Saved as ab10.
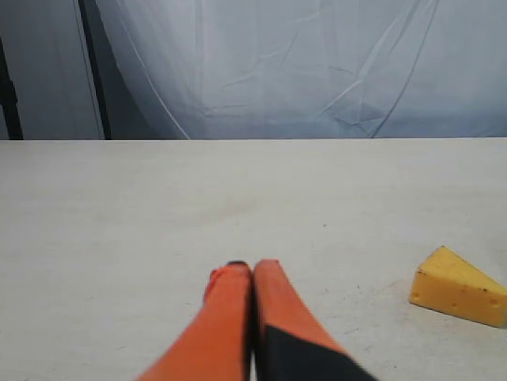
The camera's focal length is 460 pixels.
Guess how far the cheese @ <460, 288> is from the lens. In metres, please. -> 0.36
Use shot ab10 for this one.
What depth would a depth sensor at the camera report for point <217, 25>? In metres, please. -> 0.65
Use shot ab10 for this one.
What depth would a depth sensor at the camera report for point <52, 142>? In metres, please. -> 0.67
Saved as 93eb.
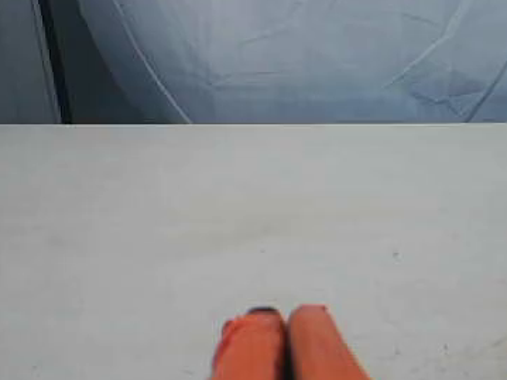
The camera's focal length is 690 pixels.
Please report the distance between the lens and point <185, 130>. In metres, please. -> 0.67
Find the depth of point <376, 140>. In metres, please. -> 0.63
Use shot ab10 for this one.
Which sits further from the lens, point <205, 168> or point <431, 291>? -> point <205, 168>
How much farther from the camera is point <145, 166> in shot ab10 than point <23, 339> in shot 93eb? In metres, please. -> 0.18
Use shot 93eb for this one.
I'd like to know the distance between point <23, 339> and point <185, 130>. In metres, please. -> 0.30
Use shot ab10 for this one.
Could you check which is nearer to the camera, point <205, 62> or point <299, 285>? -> point <299, 285>
